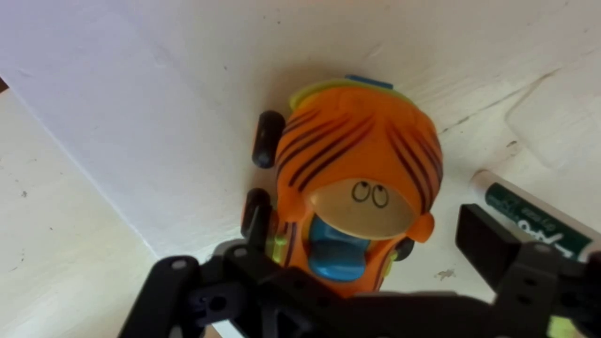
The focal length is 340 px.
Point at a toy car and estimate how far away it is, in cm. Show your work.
Location: (353, 153)
Edges: (276, 173), (433, 200)
Size in pixels = sqrt((433 - 276)^2 + (200 - 173)^2) = 159 px
Actual size: about 6.9 cm
Depth = focal length * actual size / size in pixels = 340 * 6.9 / 159 = 14.8 cm
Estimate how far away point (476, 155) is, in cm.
20.8
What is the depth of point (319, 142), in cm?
13.9
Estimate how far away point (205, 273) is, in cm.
11.1
